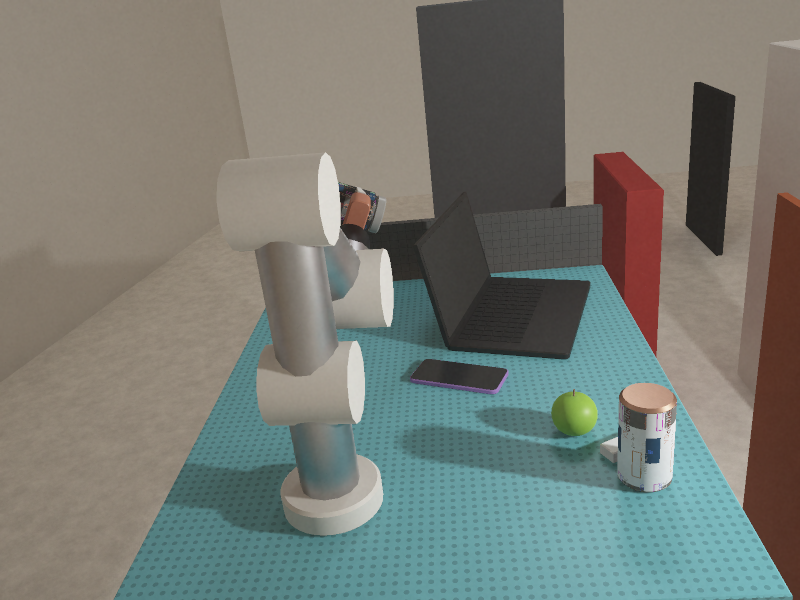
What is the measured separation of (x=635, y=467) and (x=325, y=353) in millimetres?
402

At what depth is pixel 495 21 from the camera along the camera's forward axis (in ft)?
8.425

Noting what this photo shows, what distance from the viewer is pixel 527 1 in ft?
8.321

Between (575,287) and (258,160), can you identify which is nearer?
(258,160)

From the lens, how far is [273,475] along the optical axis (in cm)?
99.8

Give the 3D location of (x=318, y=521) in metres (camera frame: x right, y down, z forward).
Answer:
(-0.098, 0.266, 0.864)

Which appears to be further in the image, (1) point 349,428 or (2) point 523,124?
(2) point 523,124

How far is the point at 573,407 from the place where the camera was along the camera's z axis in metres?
0.980

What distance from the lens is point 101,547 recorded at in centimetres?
230.6

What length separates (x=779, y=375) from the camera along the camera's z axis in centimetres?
154.8

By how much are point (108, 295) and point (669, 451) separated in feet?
12.949

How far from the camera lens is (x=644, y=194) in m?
2.275

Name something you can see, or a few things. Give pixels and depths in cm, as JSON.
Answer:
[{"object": "can", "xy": [646, 436], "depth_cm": 85.0}, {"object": "laptop", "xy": [493, 301], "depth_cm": 141.5}]

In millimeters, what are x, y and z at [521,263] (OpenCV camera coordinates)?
(275, -83, 1633)

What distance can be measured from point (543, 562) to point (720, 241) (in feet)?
11.612

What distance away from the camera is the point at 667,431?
0.850 metres

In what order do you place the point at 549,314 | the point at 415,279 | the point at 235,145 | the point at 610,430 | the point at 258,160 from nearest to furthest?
the point at 258,160
the point at 610,430
the point at 549,314
the point at 415,279
the point at 235,145

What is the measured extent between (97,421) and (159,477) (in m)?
0.584
